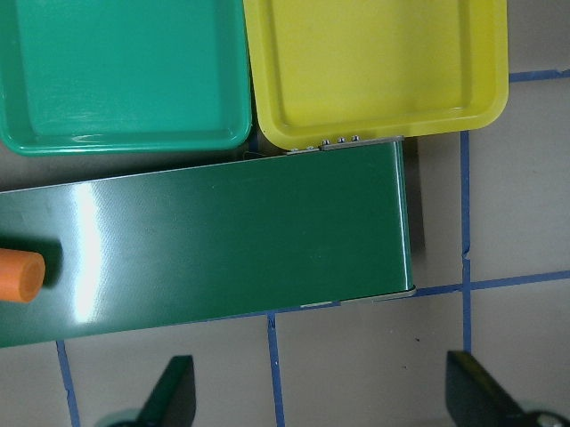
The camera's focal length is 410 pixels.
Query: How far must the fingertips go to be at the orange cylinder at pixel (22, 269)? No need to be exact.
Result: around 316 mm
